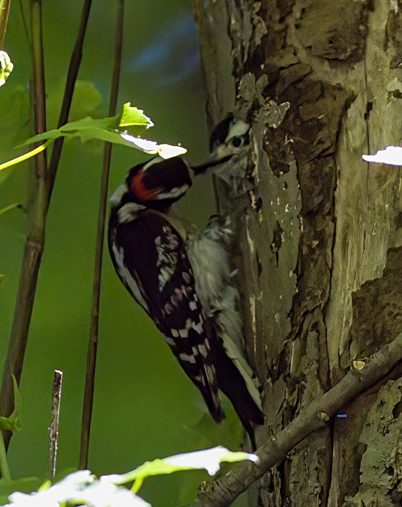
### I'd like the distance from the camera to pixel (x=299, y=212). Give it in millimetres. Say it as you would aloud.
Five hundred seventy-three millimetres

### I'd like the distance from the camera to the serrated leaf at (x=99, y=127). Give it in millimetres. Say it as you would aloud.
Four hundred fourteen millimetres

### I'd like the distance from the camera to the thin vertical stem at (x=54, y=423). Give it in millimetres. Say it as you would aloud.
Four hundred forty-seven millimetres

